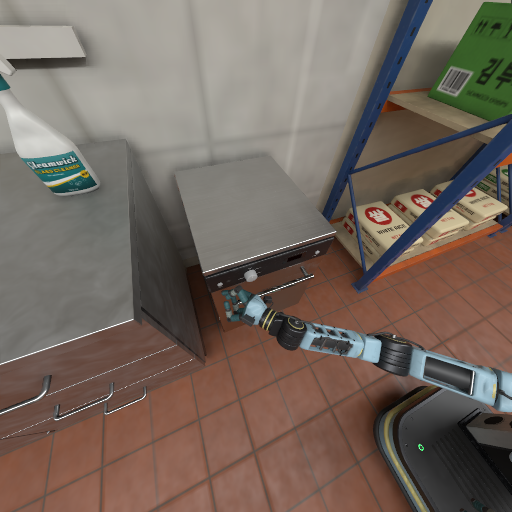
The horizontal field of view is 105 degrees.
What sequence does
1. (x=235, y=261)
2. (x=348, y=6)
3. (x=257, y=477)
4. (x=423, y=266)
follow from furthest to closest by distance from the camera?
1. (x=423, y=266)
2. (x=257, y=477)
3. (x=348, y=6)
4. (x=235, y=261)

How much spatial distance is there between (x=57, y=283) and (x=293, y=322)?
0.502 meters

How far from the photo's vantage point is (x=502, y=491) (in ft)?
2.099

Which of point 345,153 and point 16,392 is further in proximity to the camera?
point 345,153

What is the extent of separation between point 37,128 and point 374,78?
3.979ft

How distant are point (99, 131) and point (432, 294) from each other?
1991 millimetres

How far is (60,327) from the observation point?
31.0cm

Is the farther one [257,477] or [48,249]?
[257,477]

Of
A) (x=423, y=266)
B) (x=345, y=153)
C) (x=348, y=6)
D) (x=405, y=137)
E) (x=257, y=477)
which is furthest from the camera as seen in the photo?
(x=423, y=266)

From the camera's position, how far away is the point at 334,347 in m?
0.536

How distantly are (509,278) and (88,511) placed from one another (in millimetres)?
2730

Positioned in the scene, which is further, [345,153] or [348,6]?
[345,153]

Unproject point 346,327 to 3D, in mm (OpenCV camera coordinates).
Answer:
(550, 435, 1181)

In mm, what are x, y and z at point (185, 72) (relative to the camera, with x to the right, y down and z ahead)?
(-227, -590, 624)

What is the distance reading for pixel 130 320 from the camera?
1.055ft

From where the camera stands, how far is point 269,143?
914 millimetres

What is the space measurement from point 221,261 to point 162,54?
640 millimetres

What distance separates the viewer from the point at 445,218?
4.491 feet

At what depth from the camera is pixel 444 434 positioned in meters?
0.719

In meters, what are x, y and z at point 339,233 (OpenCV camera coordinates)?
(0.636, -0.171, 1.479)

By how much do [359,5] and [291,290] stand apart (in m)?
1.067

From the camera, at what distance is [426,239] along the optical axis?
138.9cm

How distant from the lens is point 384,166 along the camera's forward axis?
1.371 meters
